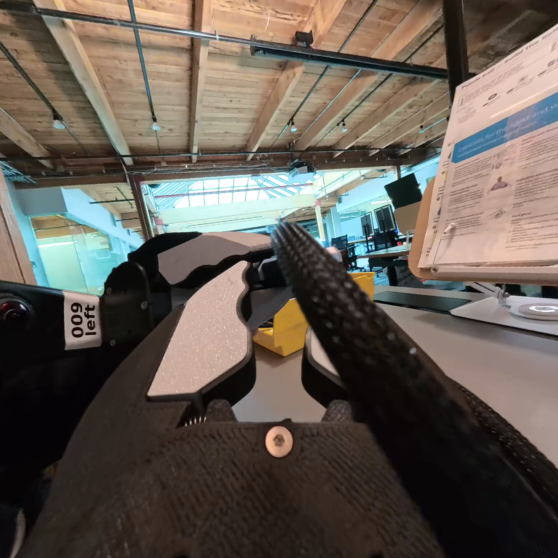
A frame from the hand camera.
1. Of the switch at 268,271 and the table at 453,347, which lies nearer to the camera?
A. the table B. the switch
B
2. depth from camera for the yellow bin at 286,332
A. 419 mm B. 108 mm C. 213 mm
A
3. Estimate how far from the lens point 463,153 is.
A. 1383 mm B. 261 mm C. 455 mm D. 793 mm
C
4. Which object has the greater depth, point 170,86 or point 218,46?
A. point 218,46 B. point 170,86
B
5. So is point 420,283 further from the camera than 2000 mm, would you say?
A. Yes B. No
A
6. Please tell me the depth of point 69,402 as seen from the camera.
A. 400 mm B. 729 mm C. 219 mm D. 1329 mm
C
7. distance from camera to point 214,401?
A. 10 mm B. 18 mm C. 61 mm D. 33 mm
C
